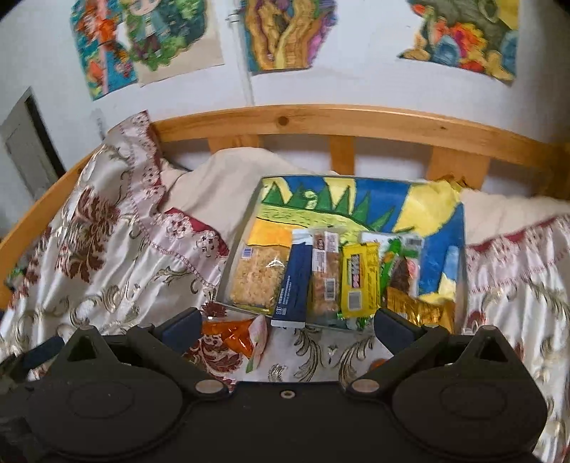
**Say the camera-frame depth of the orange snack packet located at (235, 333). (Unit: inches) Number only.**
13.1

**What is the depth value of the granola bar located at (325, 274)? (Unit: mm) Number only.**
353

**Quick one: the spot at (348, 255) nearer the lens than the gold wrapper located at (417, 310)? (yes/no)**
no

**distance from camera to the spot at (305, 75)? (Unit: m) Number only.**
0.423

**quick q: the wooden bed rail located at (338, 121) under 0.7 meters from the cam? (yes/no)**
yes

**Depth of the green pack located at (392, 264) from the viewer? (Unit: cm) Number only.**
34.0

